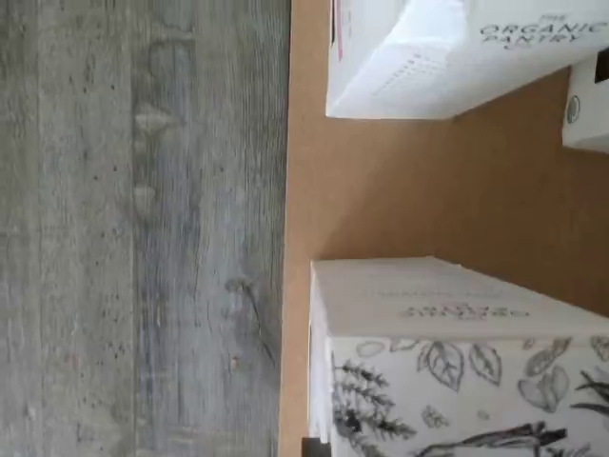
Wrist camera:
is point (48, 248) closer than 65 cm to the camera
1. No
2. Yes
2.
